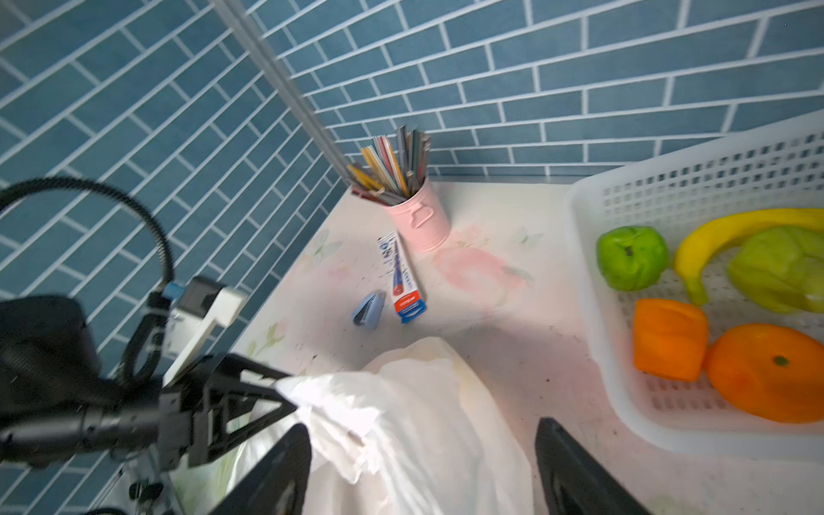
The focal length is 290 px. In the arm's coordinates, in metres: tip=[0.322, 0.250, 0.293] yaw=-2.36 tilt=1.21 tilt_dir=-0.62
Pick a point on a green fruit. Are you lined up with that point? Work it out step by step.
Green fruit: pixel (633, 256)
Spot straight below the gripper: (532, 500)
Error right in the picture ≈ 0.162 m
Error up in the picture ≈ 0.189 m
Picture right, in the arm's axes = (cos(yaw), sin(yaw)) = (cos(-2.36), sin(-2.36)) = (-0.710, -0.704)
Picture up, in the arm's axes = (-sin(yaw), cos(yaw)) = (0.704, -0.710)
Move = error right × picture right + error up × picture up = 0.162 × (-0.710, -0.704) + 0.189 × (0.704, -0.710) = (0.018, -0.248) m
Goal = tip + move = (0.322, 0.250) + (0.018, -0.248) = (0.340, 0.002) m
Distance to move = √(0.018² + (-0.248)²) = 0.249 m
Lined up (within 0.02 m)? 0.249 ≥ 0.02, so no
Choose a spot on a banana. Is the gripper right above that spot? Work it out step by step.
Banana: pixel (722, 233)
Spot straight below the gripper: (532, 500)
Error right in the picture ≈ 0.259 m
Error up in the picture ≈ 0.210 m
Picture right, in the arm's axes = (cos(yaw), sin(yaw)) = (cos(-2.36), sin(-2.36)) = (-0.710, -0.704)
Picture up, in the arm's axes = (-sin(yaw), cos(yaw)) = (0.704, -0.710)
Move = error right × picture right + error up × picture up = 0.259 × (-0.710, -0.704) + 0.210 × (0.704, -0.710) = (-0.036, -0.331) m
Goal = tip + move = (0.322, 0.250) + (-0.036, -0.331) = (0.286, -0.081) m
Distance to move = √((-0.036)² + (-0.331)²) = 0.333 m
Lined up (within 0.02 m)? 0.333 ≥ 0.02, so no
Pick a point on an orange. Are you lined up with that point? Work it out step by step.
Orange: pixel (753, 374)
Spot straight below the gripper: (532, 500)
Error right in the picture ≈ 0.193 m
Error up in the picture ≈ 0.066 m
Picture right, in the arm's axes = (cos(yaw), sin(yaw)) = (cos(-2.36), sin(-2.36)) = (-0.710, -0.704)
Picture up, in the arm's axes = (-sin(yaw), cos(yaw)) = (0.704, -0.710)
Move = error right × picture right + error up × picture up = 0.193 × (-0.710, -0.704) + 0.066 × (0.704, -0.710) = (-0.091, -0.183) m
Goal = tip + move = (0.322, 0.250) + (-0.091, -0.183) = (0.231, 0.067) m
Distance to move = √((-0.091)² + (-0.183)²) = 0.204 m
Lined up (within 0.02 m)? 0.204 ≥ 0.02, so no
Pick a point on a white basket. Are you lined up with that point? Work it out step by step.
White basket: pixel (645, 199)
Spot straight below the gripper: (532, 500)
Error right in the picture ≈ 0.197 m
Error up in the picture ≈ 0.247 m
Picture right, in the arm's axes = (cos(yaw), sin(yaw)) = (cos(-2.36), sin(-2.36)) = (-0.710, -0.704)
Picture up, in the arm's axes = (-sin(yaw), cos(yaw)) = (0.704, -0.710)
Move = error right × picture right + error up × picture up = 0.197 × (-0.710, -0.704) + 0.247 × (0.704, -0.710) = (0.034, -0.314) m
Goal = tip + move = (0.322, 0.250) + (0.034, -0.314) = (0.356, -0.064) m
Distance to move = √(0.034² + (-0.314)²) = 0.316 m
Lined up (within 0.02 m)? 0.316 ≥ 0.02, so no
